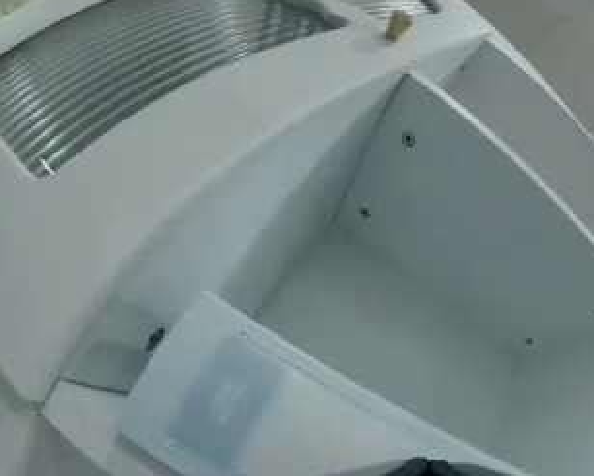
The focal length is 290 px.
Q: I'm wondering how far the spot at pixel (418, 49) is from the spot at pixel (208, 407). Use cm.
A: 30.2
Q: Which lies at a shorter distance from the camera: the spot at pixel (315, 55) or the spot at pixel (418, 49)?
A: spot at pixel (315, 55)
Q: how far away is the spot at pixel (556, 387) from the camera in this shot
Use cm.
A: 24.0
Q: Can you estimate how far the spot at pixel (220, 319) is from the spot at pixel (431, 113) in cm?
A: 24.4
Q: Depth to the spot at pixel (431, 113), please. Use cm.
A: 24.5
Q: Which has the lower depth value, the spot at pixel (220, 319) or the spot at pixel (486, 267)?
A: spot at pixel (220, 319)
Q: Between the spot at pixel (315, 55) and the spot at pixel (486, 267), what's the distance in cm?
A: 27.8
